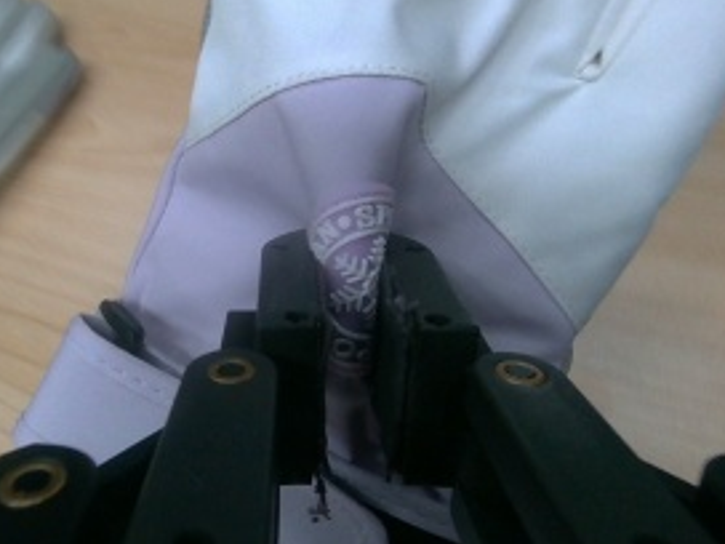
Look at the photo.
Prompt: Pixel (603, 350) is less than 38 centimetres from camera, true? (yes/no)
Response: Yes

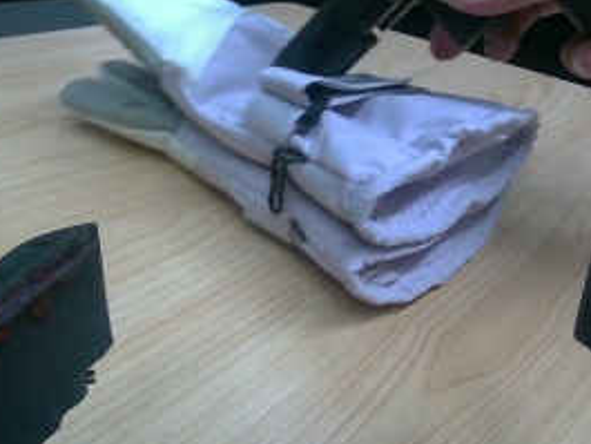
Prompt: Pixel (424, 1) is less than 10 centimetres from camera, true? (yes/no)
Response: No

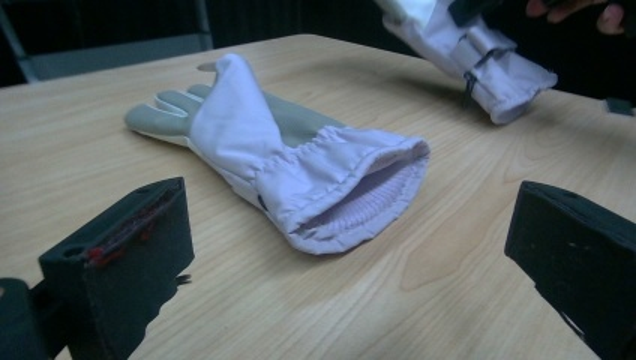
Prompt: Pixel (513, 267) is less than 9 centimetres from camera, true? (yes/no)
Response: No

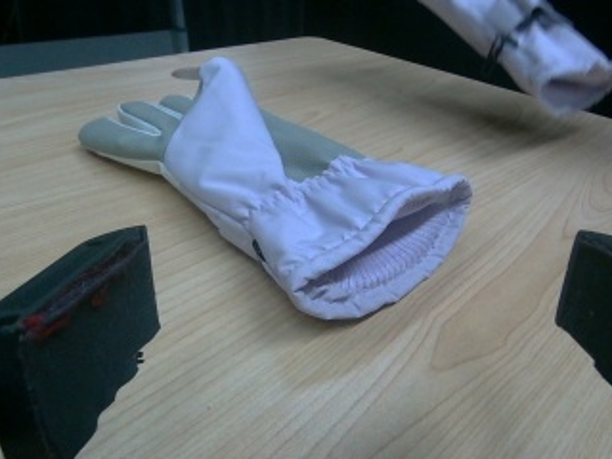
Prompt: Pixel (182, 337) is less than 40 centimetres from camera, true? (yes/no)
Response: Yes

